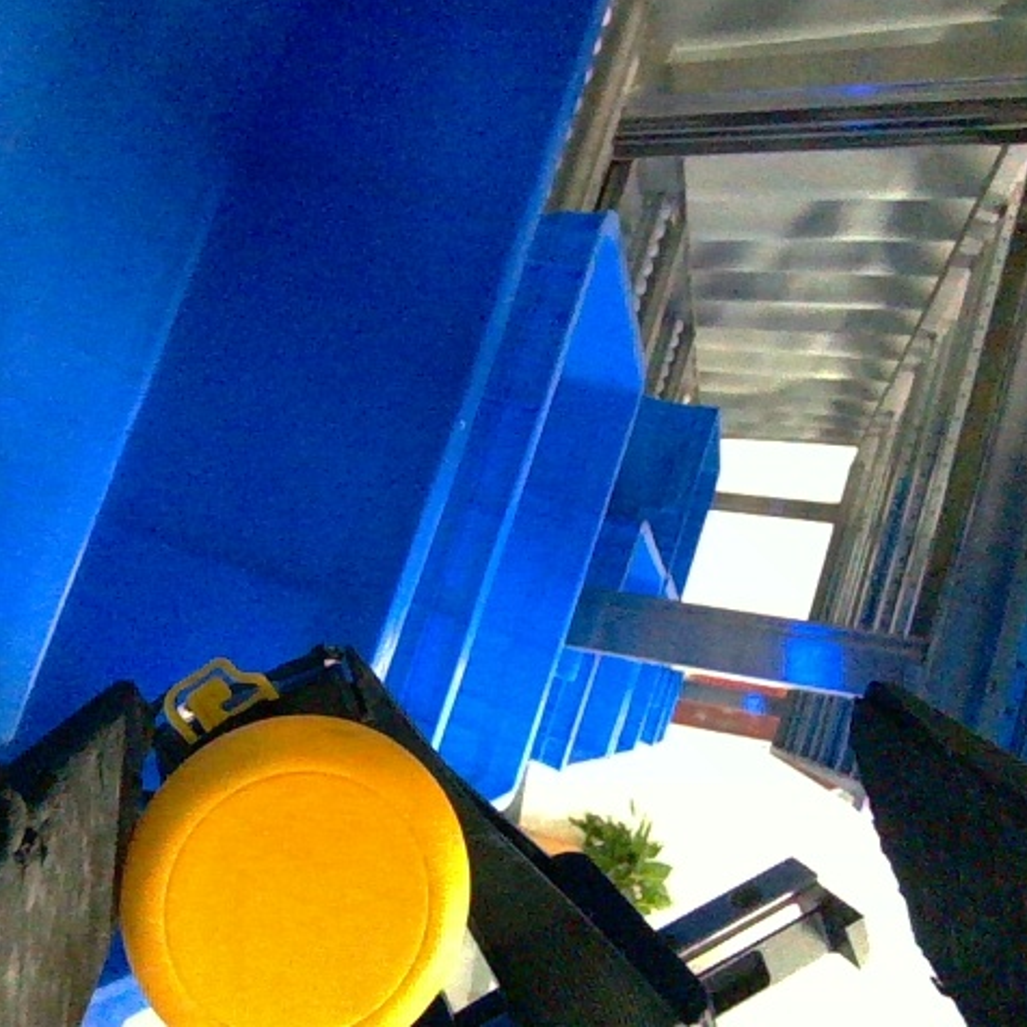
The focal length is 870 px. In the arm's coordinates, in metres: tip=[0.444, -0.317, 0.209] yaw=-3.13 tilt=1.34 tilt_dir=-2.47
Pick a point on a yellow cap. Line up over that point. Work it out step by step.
Yellow cap: pixel (292, 865)
Where the gripper would land: (338, 693)
Gap right in the picture ≈ -0.006 m
Gap up in the picture ≈ -0.020 m
Picture right, in the arm's axes = (cos(yaw), sin(yaw)) = (cos(-3.13), sin(-3.13)) = (-1.000, -0.012)
Picture up, in the arm's axes = (-sin(yaw), cos(yaw)) = (0.012, -1.000)
Move = gap right × picture right + gap up × picture up = -0.006 × (-1.000, -0.012) + (-0.020) × (0.012, -1.000) = (0.006, 0.020) m
Target = tip + move = (0.444, -0.317) + (0.006, 0.020) = (0.450, -0.297) m
Distance to move = √(0.006² + 0.020²) = 0.021 m
Lined up before the move (within 0.02 m)? 0.021 ≥ 0.02, so no
